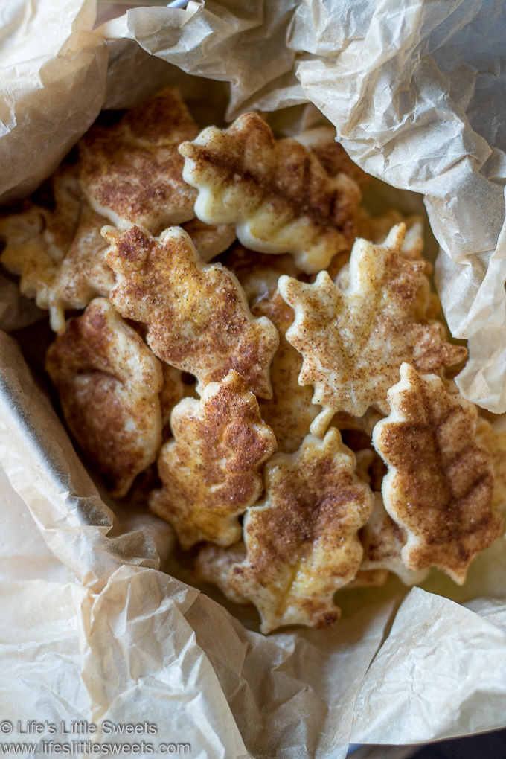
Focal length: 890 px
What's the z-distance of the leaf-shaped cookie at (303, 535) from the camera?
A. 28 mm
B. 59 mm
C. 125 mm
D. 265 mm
D
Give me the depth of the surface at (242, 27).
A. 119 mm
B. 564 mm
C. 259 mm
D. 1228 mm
C
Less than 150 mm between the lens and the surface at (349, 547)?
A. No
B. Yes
A
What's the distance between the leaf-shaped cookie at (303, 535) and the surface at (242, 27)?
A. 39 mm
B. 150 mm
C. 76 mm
B
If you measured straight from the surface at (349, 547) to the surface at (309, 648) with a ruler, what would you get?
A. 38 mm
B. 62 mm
A
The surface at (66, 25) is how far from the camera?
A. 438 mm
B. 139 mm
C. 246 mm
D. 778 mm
C
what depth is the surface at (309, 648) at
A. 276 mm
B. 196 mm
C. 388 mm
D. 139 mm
A
